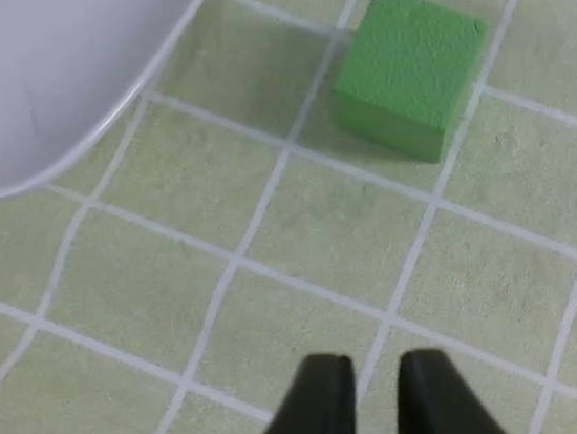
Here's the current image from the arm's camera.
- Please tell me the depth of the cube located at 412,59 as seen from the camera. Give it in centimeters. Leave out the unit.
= 26.4
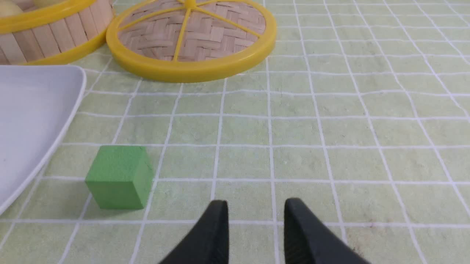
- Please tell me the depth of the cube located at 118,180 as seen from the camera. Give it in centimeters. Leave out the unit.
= 23.1
